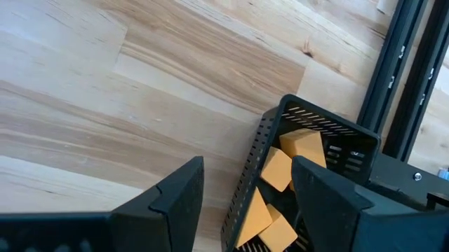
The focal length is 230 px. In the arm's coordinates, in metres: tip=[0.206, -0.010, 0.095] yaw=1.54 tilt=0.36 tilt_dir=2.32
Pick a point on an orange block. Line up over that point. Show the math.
Orange block: pixel (276, 170)
Where the gripper would land: (209, 134)
Error right in the picture ≈ 0.056 m
Error up in the picture ≈ -0.030 m
Picture right, in the arm's axes = (cos(yaw), sin(yaw)) = (cos(1.54), sin(1.54)) = (0.031, 1.000)
Picture up, in the arm's axes = (-sin(yaw), cos(yaw)) = (-1.000, 0.031)
Move = error right * picture right + error up * picture up = 0.056 * (0.031, 1.000) + (-0.030) * (-1.000, 0.031) = (0.032, 0.055) m
New position = tip + move = (0.206, -0.010) + (0.032, 0.055) = (0.238, 0.045) m
Length of the move = sqrt(0.032^2 + 0.055^2) = 0.064 m
Lined up already (within 0.02 m)? 0.064 >= 0.02, so no
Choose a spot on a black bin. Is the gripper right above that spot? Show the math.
Black bin: pixel (351, 143)
Where the gripper would land: (209, 134)
Error right in the picture ≈ 0.143 m
Error up in the picture ≈ -0.011 m
Picture right, in the arm's axes = (cos(yaw), sin(yaw)) = (cos(1.54), sin(1.54)) = (0.031, 1.000)
Picture up, in the arm's axes = (-sin(yaw), cos(yaw)) = (-1.000, 0.031)
Move = error right * picture right + error up * picture up = 0.143 * (0.031, 1.000) + (-0.011) * (-1.000, 0.031) = (0.015, 0.143) m
New position = tip + move = (0.206, -0.010) + (0.015, 0.143) = (0.221, 0.133) m
Length of the move = sqrt(0.015^2 + 0.143^2) = 0.144 m
Lined up (within 0.02 m)? 0.144 >= 0.02, so no
